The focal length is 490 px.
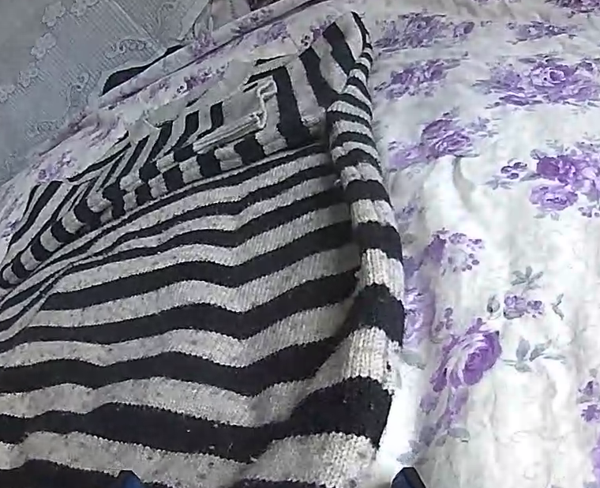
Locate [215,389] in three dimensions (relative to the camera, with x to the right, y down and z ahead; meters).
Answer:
(-0.029, 0.050, 0.160)

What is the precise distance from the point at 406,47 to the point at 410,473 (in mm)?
329

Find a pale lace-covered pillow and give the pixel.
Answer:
(16, 1)

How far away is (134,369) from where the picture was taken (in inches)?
7.24

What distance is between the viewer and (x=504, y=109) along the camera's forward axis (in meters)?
0.221

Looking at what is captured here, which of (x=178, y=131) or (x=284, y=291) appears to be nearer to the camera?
(x=284, y=291)

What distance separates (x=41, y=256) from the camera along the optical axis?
364 mm

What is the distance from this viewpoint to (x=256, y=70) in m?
0.453

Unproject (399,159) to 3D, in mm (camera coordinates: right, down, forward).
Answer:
(46, -41, 225)

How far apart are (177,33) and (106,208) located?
0.451 meters

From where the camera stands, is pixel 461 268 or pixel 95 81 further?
pixel 95 81

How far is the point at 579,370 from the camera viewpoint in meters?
0.108

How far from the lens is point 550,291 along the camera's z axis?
0.130m

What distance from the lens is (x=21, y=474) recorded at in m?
0.160

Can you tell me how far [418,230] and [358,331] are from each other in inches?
2.33

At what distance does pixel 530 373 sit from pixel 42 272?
0.348 m

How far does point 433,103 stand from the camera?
263 millimetres

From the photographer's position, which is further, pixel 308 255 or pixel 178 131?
pixel 178 131
